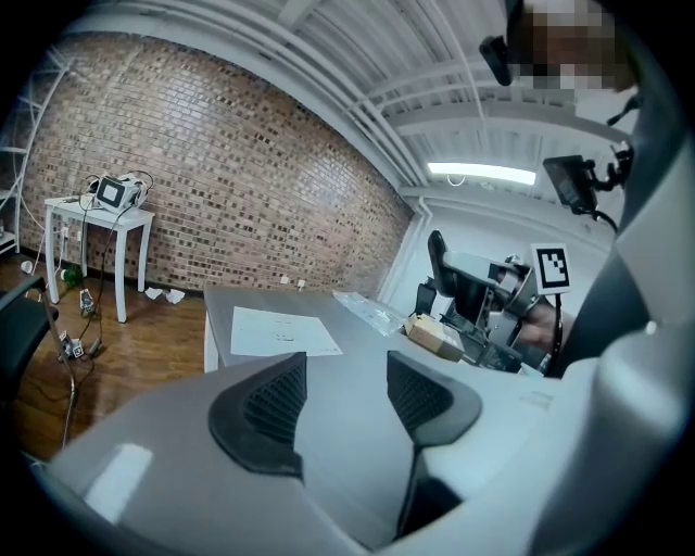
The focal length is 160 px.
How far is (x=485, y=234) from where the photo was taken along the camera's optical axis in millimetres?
2363

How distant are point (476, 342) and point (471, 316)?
3157 millimetres

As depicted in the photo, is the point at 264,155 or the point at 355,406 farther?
the point at 264,155

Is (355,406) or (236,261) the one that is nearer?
(355,406)

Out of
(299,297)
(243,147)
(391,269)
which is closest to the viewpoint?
(299,297)

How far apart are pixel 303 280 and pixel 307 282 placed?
0.277ft

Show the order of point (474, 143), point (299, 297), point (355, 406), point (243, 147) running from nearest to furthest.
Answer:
point (355, 406) → point (299, 297) → point (243, 147) → point (474, 143)

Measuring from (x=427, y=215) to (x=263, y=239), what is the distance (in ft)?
9.233

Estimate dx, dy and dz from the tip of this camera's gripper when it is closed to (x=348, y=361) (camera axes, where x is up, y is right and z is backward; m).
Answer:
(-0.208, -0.004, -0.351)

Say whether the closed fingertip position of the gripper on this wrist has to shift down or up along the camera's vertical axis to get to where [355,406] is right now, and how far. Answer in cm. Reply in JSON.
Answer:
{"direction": "down", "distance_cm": 24.1}

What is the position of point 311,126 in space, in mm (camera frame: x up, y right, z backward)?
(1694, -404, -1460)

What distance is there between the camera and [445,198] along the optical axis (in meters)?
2.334

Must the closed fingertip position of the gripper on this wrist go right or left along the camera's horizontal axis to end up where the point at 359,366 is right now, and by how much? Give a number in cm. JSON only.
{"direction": "right", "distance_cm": 3.2}

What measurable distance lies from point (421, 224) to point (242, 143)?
3068 millimetres

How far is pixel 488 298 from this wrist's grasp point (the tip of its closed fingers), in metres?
0.187

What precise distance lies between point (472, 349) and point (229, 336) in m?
3.394

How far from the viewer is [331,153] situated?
1.761 metres

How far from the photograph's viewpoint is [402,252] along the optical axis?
11.034 feet

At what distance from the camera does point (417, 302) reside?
7.632 feet

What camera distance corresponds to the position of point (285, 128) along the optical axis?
4.320ft

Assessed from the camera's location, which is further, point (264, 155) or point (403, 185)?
point (403, 185)

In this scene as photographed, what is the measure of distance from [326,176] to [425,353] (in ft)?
6.798

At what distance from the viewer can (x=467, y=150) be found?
1.630 m

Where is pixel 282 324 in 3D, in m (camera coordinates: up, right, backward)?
(-0.161, -0.209, -0.503)

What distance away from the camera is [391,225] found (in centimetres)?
300.6

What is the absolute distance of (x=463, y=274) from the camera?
18.5 centimetres

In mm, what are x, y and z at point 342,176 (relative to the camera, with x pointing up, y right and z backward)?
(1315, -54, -1986)
